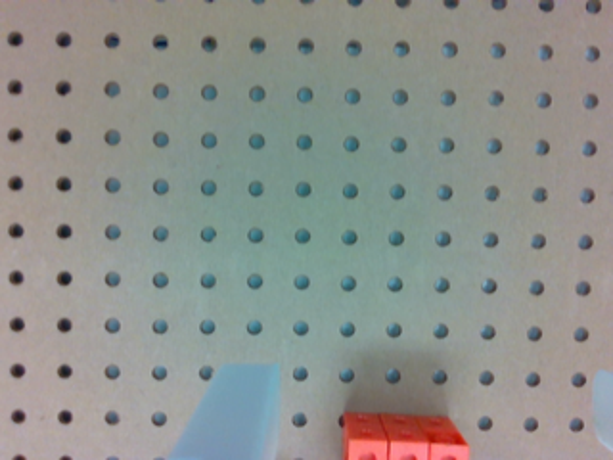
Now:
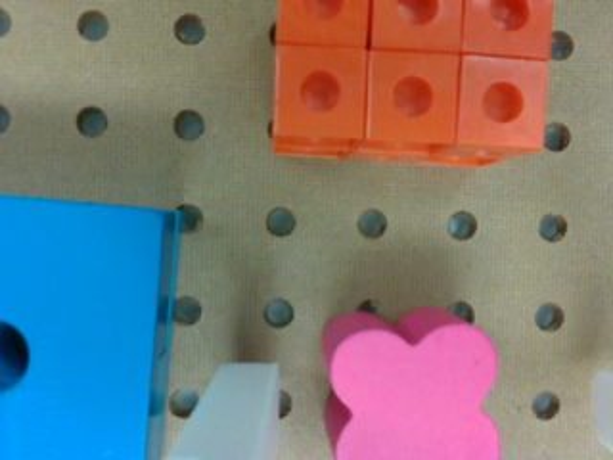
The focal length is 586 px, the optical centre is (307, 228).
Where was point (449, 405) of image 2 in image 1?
out of view
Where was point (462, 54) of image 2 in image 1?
out of view
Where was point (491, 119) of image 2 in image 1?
out of view
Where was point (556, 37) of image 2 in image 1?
[484, 417]
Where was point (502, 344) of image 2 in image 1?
out of view
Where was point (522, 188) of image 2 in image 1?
out of view
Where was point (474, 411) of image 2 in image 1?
out of view
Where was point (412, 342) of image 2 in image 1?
out of view
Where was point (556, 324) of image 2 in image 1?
out of view
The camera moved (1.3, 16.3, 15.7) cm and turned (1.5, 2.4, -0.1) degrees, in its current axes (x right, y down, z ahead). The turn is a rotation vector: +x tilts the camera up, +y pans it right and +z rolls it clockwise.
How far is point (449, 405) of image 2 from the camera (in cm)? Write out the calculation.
In image 1: out of view, so can't triangulate
Estimated depth ~ 13.5 cm
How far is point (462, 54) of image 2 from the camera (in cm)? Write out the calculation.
In image 1: out of view, so can't triangulate
Estimated depth ~ 12.1 cm
